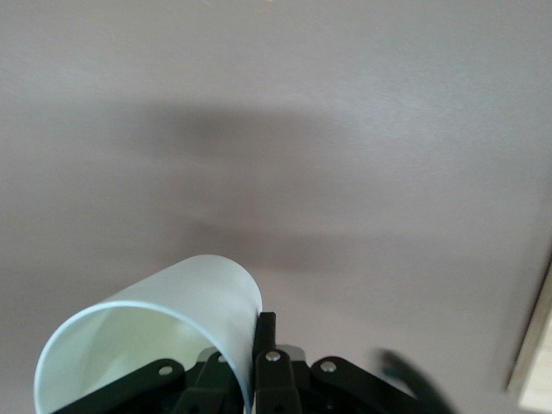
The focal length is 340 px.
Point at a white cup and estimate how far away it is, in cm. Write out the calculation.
Position in the image: (198, 305)
Endpoints: (53, 335), (254, 333)
Apparent span = sqrt((254 - 53)**2 + (335 - 333)**2) = 201 px
Real span ~ 7.1 cm
Depth = focal length * real span / apparent span = 340 * 7.1 / 201 = 12.0 cm
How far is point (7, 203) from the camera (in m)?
0.263
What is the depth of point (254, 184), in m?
0.243
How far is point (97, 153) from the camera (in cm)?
24.7
